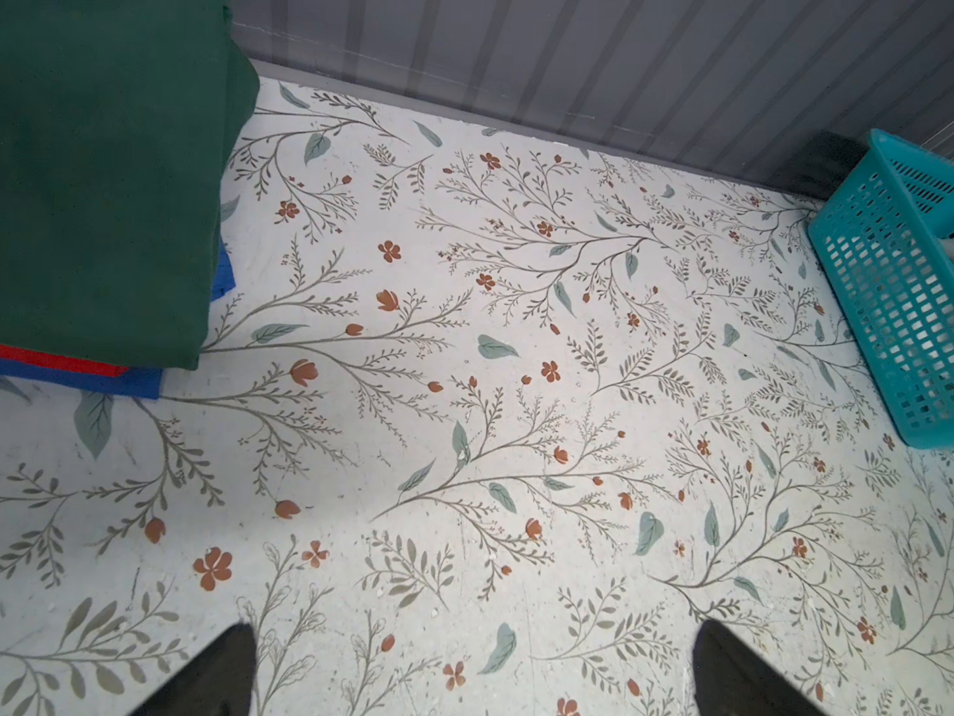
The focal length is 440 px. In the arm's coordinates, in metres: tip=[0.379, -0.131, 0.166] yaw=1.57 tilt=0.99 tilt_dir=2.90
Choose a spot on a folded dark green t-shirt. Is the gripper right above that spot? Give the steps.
Folded dark green t-shirt: pixel (25, 171)
Where the gripper would land: (364, 647)
Gap right in the image ≈ -0.171 m
Gap up in the image ≈ 0.172 m
Image right, in the arm's axes = (cos(yaw), sin(yaw)) = (cos(1.57), sin(1.57)) = (0.001, 1.000)
Image up, in the arm's axes = (-sin(yaw), cos(yaw)) = (-1.000, 0.001)
Move = gap right × image right + gap up × image up = -0.171 × (0.001, 1.000) + 0.172 × (-1.000, 0.001) = (-0.172, -0.171) m
New position = tip + move = (0.379, -0.131) + (-0.172, -0.171) = (0.207, -0.302) m
Distance to move = √((-0.172)² + (-0.171)²) = 0.243 m
Lined up (within 0.02 m)? 0.243 ≥ 0.02, so no
